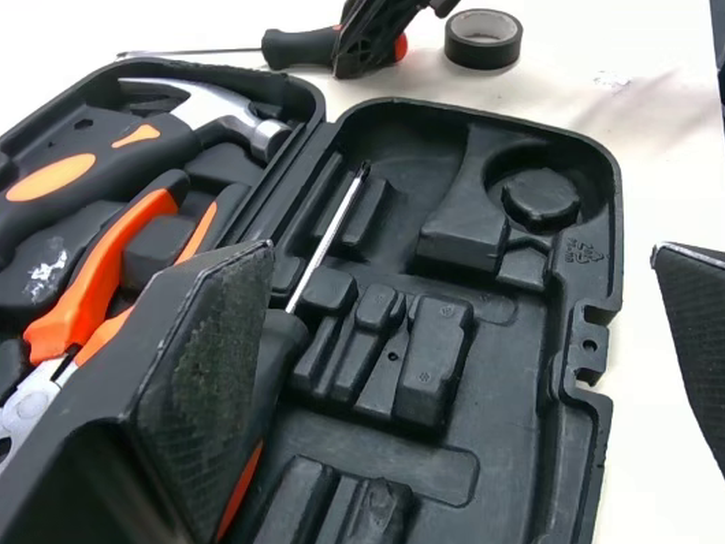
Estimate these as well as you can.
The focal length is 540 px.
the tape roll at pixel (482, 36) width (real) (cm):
5.2
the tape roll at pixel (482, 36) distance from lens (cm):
36.9
